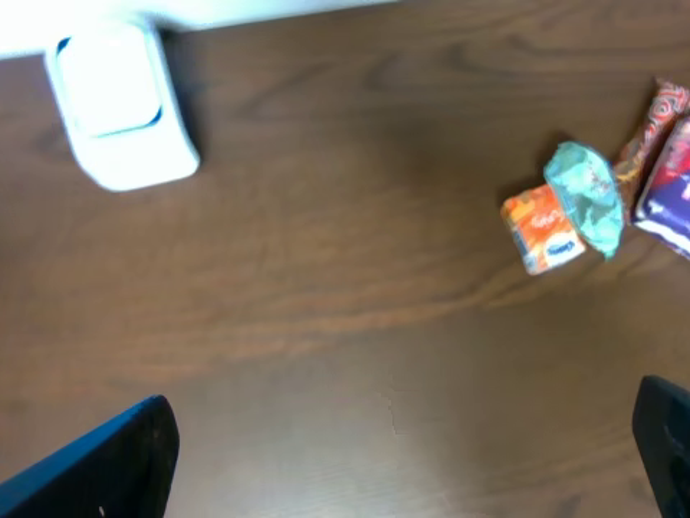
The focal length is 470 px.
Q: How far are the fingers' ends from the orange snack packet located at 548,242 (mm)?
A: Approx. 379mm.
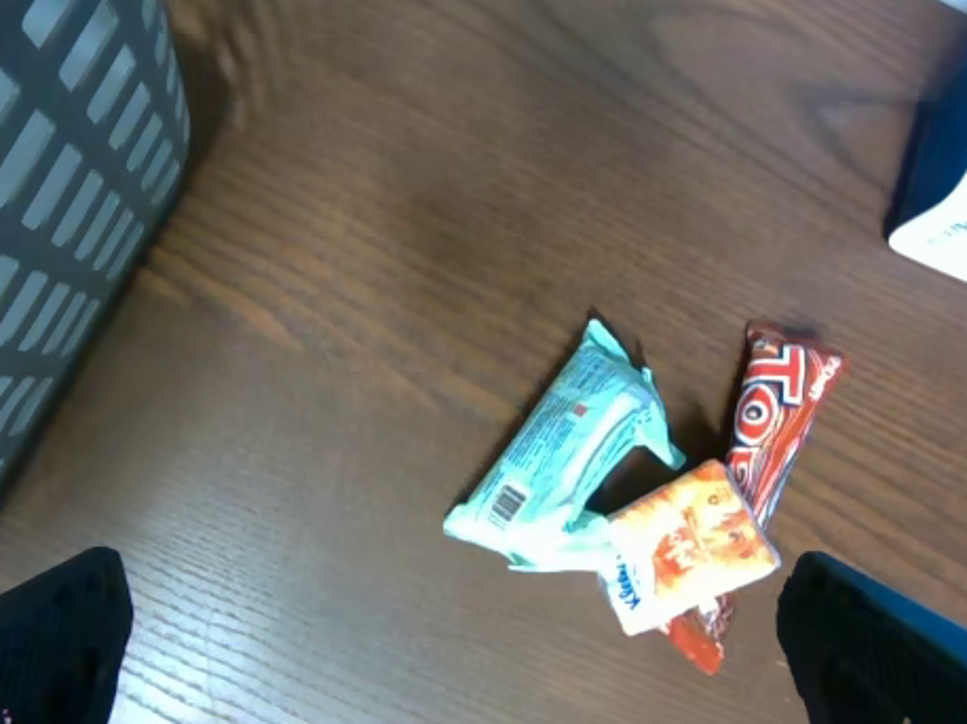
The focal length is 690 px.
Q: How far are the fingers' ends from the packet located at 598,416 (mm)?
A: Approx. 230mm.
